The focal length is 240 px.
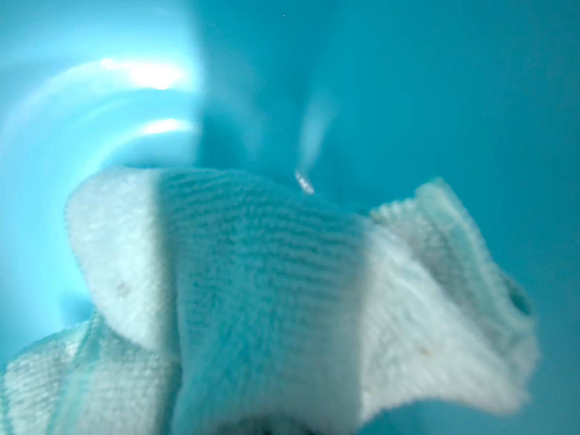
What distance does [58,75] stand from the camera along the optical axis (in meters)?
0.079

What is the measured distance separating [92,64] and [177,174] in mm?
49

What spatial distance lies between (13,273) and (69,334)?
0.103 ft

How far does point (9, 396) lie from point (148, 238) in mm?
68

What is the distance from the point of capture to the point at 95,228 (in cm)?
6.8

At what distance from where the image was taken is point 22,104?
7.7cm

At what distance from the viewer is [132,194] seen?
68 mm

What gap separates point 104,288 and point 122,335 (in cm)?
1.4

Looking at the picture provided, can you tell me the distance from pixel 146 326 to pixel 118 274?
0.015 m

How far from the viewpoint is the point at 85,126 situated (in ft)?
0.283

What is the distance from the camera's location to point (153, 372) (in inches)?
2.79

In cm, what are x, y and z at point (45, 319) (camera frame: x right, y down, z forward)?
(-9.4, 3.6, 9.7)

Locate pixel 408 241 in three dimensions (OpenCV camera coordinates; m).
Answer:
(0.033, 0.006, 0.066)

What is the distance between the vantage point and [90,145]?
8.9 centimetres

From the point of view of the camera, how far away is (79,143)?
88 millimetres

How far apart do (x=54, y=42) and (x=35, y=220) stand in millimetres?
56

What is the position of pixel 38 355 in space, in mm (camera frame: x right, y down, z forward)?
(-81, 42, 82)

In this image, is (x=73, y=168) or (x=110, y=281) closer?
(x=110, y=281)

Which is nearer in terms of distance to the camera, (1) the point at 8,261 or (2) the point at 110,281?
(2) the point at 110,281

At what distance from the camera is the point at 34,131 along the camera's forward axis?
81 mm
